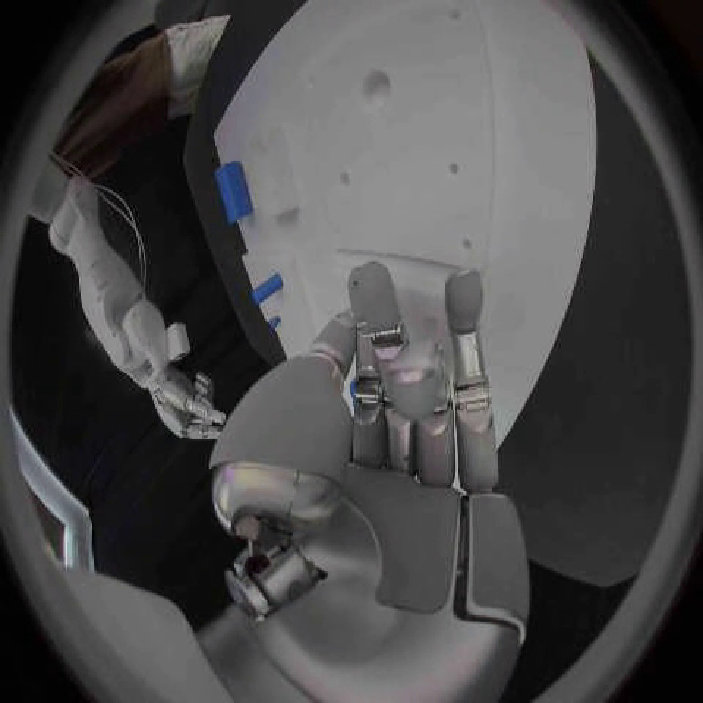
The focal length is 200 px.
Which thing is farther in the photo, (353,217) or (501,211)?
(353,217)

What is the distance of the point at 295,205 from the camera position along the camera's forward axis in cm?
15.4

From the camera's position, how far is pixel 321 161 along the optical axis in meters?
0.117

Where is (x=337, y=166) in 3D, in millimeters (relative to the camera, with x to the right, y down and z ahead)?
(-11, -99, 110)

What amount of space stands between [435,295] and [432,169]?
0.059 meters

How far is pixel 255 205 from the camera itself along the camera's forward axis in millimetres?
203

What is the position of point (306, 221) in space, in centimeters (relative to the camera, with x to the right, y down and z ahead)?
(-4.2, -9.3, 16.1)

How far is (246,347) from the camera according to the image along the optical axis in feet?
3.774

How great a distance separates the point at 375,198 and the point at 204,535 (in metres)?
0.929

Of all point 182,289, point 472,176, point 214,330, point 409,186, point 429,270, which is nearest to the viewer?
point 472,176

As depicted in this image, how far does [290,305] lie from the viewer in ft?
0.785

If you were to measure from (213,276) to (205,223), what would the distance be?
0.517 metres

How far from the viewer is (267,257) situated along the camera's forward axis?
0.221m

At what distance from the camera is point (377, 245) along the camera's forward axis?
0.122 meters

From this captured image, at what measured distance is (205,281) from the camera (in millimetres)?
828

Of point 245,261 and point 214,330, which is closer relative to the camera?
point 245,261

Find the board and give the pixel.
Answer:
[484, 132]

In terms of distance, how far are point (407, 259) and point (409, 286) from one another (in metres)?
0.014
